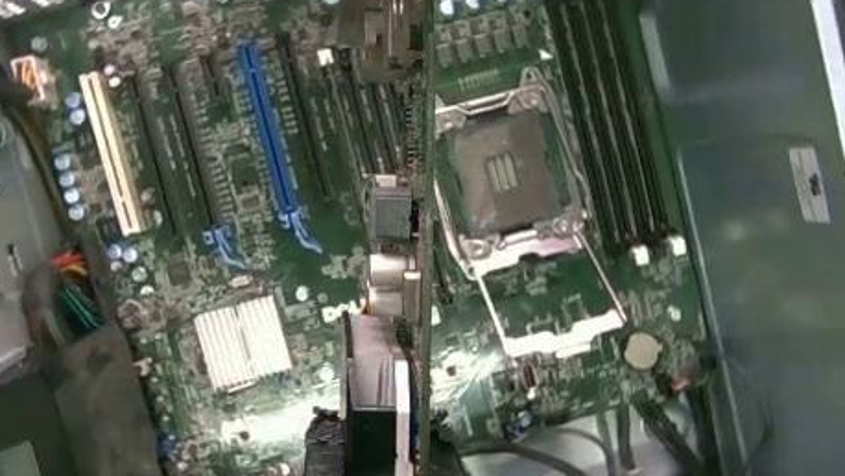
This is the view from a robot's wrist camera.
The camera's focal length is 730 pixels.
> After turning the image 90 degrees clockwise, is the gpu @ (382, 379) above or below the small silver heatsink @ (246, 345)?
Below
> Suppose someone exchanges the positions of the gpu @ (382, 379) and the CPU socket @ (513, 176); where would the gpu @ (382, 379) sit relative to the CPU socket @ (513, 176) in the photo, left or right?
Right
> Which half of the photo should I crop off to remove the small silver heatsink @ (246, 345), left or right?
Left
